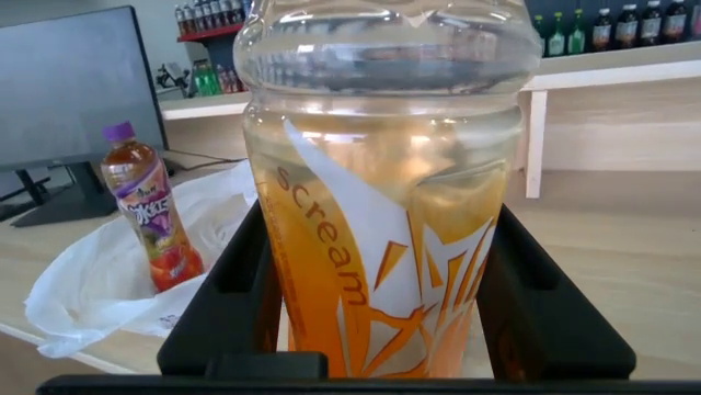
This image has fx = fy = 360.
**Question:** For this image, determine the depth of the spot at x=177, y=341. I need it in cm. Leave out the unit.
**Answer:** 6.7

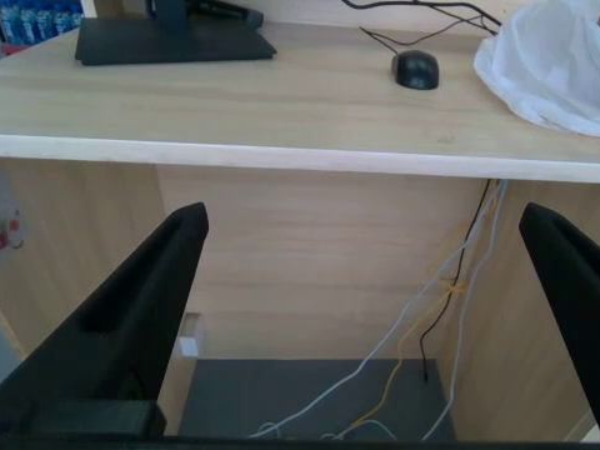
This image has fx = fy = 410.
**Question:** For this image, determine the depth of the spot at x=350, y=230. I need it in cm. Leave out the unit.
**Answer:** 94.5

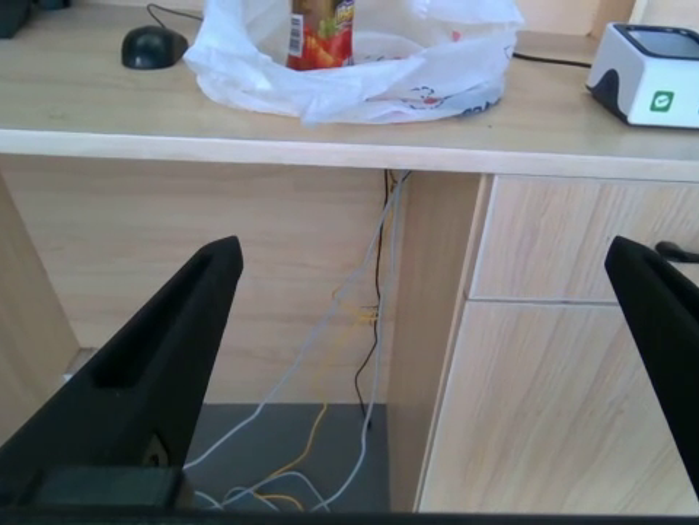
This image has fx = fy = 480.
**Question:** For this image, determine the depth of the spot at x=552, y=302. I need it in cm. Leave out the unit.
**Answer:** 46.4

